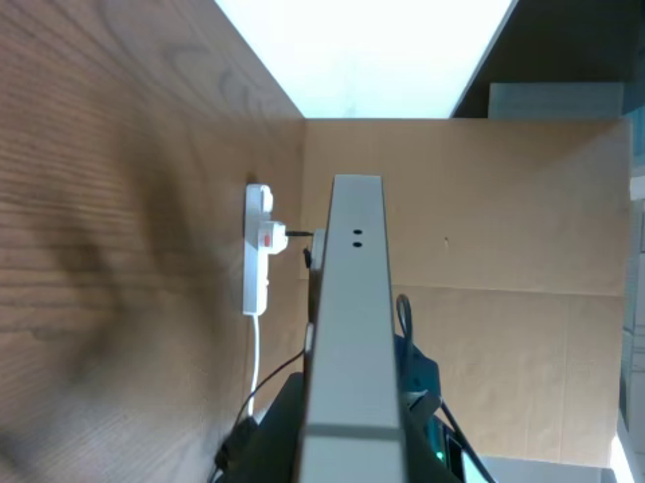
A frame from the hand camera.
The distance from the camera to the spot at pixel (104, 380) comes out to 355 mm.
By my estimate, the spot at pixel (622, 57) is 960 mm from the camera.
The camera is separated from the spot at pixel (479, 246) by 1020 mm.
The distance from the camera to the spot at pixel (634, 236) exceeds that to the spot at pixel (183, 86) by 2620 mm.
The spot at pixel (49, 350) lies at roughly 296 mm from the camera.
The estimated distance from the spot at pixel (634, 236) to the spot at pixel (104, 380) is 3686 mm.
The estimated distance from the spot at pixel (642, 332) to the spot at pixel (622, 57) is 2713 mm.
